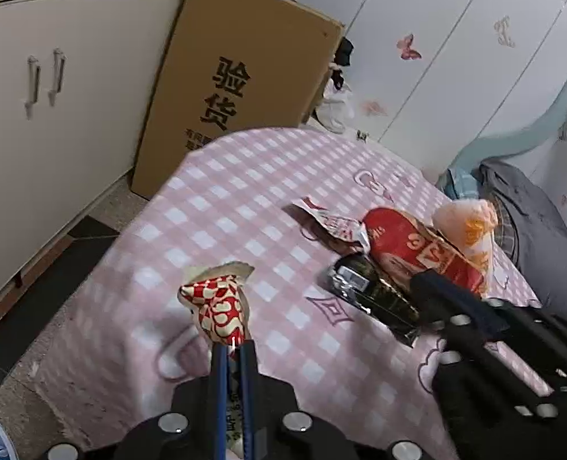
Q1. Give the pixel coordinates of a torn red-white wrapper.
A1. <333, 225>

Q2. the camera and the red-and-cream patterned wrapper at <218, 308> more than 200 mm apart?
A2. nope

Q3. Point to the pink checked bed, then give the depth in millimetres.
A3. <226, 213>, 241 mm

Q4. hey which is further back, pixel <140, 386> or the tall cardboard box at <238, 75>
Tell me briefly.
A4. The tall cardboard box at <238, 75> is deeper.

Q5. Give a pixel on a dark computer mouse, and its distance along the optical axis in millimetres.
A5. This image doesn't seem to have a dark computer mouse in it.

